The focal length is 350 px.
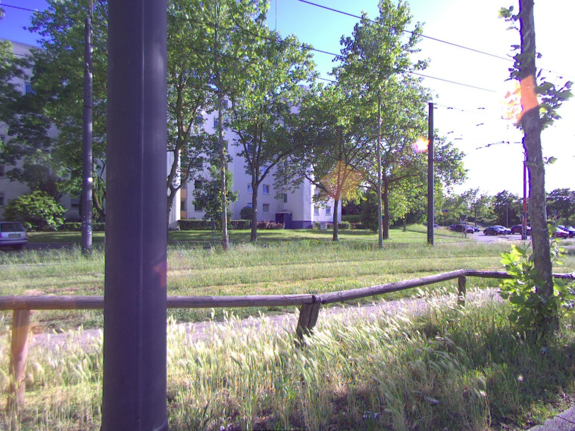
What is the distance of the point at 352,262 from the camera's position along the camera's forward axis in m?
11.1

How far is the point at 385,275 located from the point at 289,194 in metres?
44.3

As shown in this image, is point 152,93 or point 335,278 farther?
point 335,278

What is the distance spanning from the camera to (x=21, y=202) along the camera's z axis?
102ft

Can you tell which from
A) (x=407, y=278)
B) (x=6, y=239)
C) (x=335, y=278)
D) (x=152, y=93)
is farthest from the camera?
(x=6, y=239)

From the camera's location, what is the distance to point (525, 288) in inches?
175

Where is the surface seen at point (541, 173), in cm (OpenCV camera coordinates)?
(310, -50, 444)

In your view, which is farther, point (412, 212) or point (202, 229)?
point (412, 212)

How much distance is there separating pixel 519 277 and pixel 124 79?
4.77 m

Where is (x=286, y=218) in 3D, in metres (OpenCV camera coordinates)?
(-0.08, 0.40, 52.33)

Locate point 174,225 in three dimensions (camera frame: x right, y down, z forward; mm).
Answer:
(-13104, 1130, 40425)

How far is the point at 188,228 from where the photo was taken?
35.6 m

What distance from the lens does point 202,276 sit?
27.0 ft

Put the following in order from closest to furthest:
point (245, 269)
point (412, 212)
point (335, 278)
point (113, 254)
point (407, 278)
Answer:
point (407, 278), point (335, 278), point (245, 269), point (113, 254), point (412, 212)

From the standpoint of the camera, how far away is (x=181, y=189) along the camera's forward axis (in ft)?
148

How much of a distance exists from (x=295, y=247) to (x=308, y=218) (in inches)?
1530

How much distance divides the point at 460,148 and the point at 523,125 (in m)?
31.1

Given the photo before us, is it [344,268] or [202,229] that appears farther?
[202,229]

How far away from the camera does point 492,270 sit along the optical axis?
5.14 m

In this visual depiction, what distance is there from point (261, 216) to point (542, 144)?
48713 mm

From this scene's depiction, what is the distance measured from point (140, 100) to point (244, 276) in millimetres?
6927

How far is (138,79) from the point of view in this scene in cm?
179

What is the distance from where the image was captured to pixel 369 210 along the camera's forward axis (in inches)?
1969
